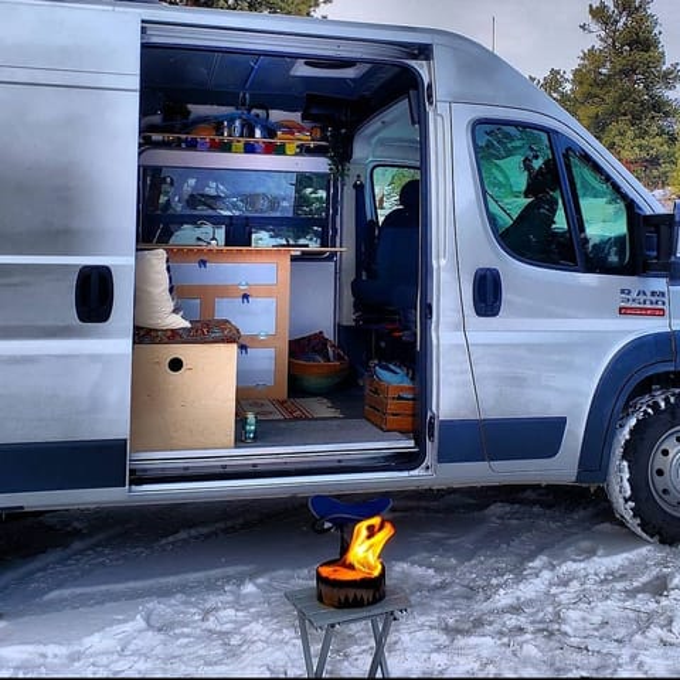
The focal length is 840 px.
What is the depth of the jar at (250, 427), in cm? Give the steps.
Edges: (250, 411), (248, 443)
Physical size ≈ 15.9 cm
Size in the image = √((250 − 248)² + (443 − 411)²) = 32 px
Depth = focal length × physical size / size in the image = 840 × 15.9 / 32 = 417.4 cm
